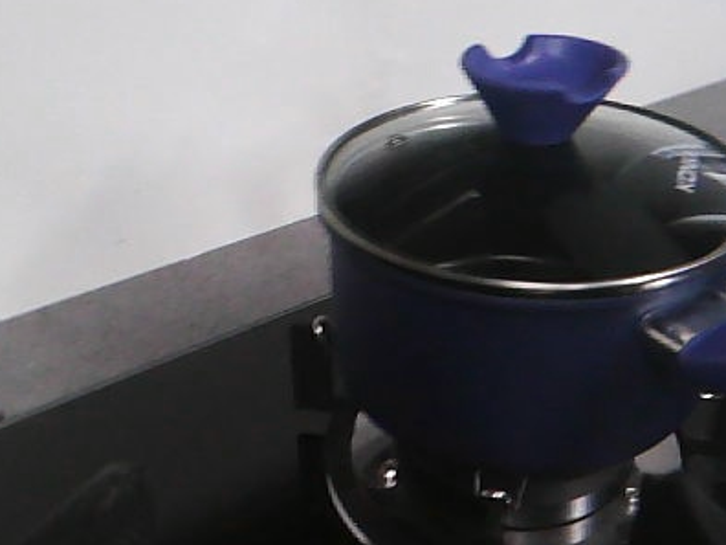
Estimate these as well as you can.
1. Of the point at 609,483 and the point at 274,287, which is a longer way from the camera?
point at 274,287
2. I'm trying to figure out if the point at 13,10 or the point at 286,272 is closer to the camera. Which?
point at 13,10
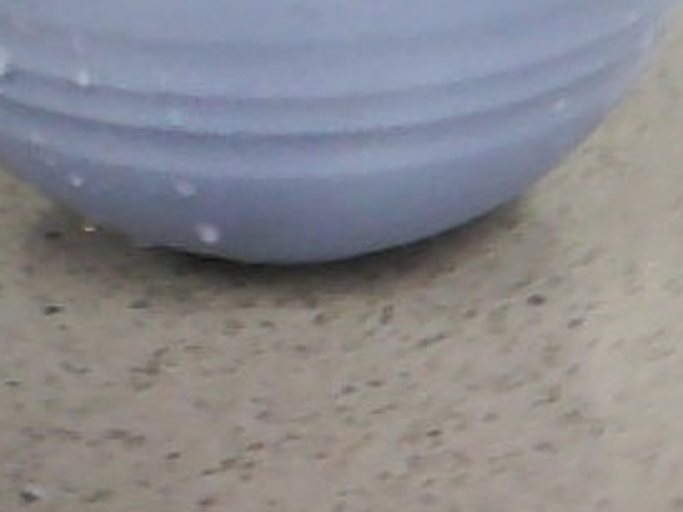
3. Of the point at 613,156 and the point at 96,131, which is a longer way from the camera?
point at 613,156
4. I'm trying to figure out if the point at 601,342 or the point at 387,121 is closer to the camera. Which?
point at 387,121
